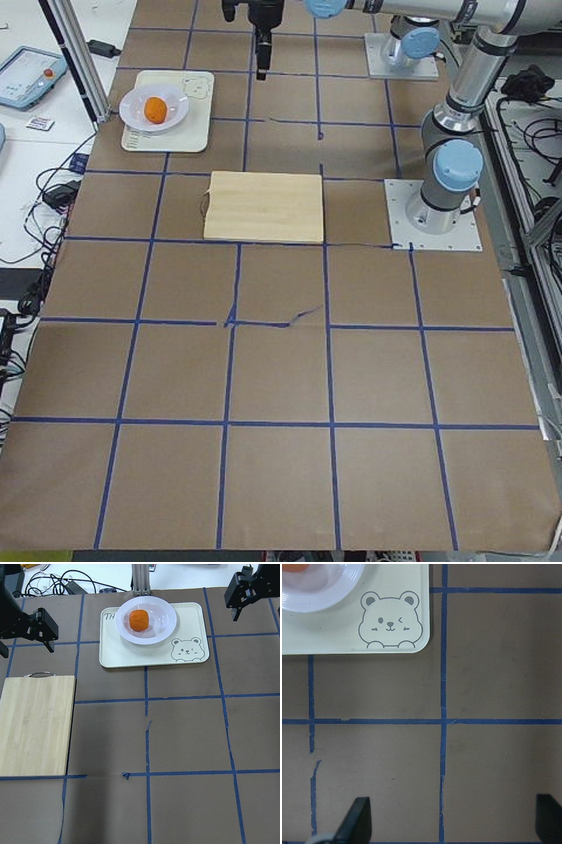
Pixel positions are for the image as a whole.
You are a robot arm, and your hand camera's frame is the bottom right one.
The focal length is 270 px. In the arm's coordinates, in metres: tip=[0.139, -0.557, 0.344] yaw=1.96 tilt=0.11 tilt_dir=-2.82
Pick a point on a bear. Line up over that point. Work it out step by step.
Bear: pixel (389, 619)
Spot straight below the gripper: (437, 734)
Error right in the image ~ -0.082 m
Error up in the image ~ 0.212 m
Image right, in the arm's axes = (cos(yaw), sin(yaw)) = (cos(1.96), sin(1.96)) = (-0.379, 0.925)
Image up, in the arm's axes = (-sin(yaw), cos(yaw)) = (-0.925, -0.379)
Move = error right * image right + error up * image up = -0.082 * (-0.379, 0.925) + 0.212 * (-0.925, -0.379) = (-0.165, -0.156) m
Goal = tip + move = (0.139, -0.557) + (-0.165, -0.156) = (-0.026, -0.713) m
Distance to move = sqrt((-0.165)**2 + (-0.156)**2) = 0.227 m
Lined up before the move (within 0.02 m)? 0.227 >= 0.02, so no
